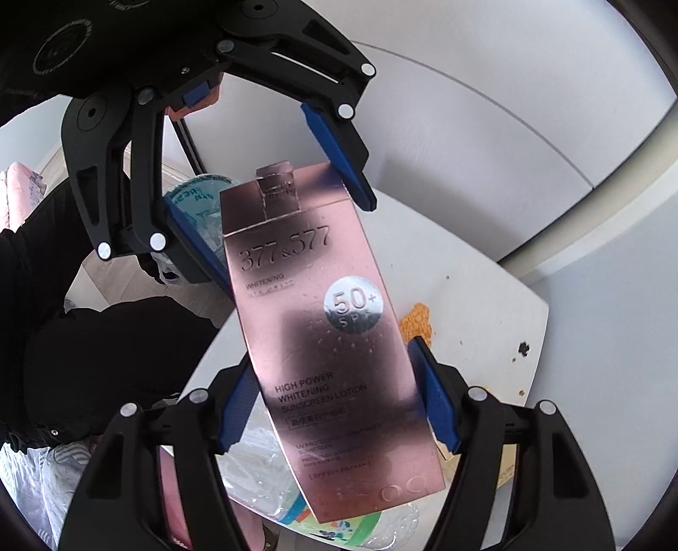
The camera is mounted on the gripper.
From where this photo was taken, how far away is the box at <334, 339>? I need it in centimetres. Digits only.
=> 10.1
Tell me if point <536, 281> is nearer to the camera than 60cm. Reply YES or NO.
=> YES
How far from the camera would you say point <276, 131> is? I need it in centimetres. Digits only.
=> 48.0
Between point <368, 218> and point <537, 249>, what's closest to the camera?
=> point <368, 218>
What is the depth value of point <261, 491>? I need it in centimetres. Digits only.
=> 17.1
Estimate, in the real 3D scene, the distance from point <368, 218> to the box at <334, 339>. I need it in centimetres. Digits only.
=> 19.3
